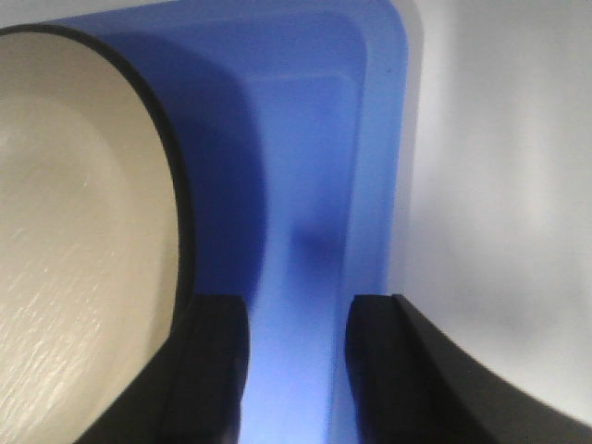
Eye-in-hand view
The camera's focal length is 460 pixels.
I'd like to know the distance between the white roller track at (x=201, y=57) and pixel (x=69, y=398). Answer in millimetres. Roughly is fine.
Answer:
not visible
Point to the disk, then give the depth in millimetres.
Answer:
(x=74, y=231), 192 millimetres
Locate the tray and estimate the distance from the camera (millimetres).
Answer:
(x=305, y=185), 175 millimetres
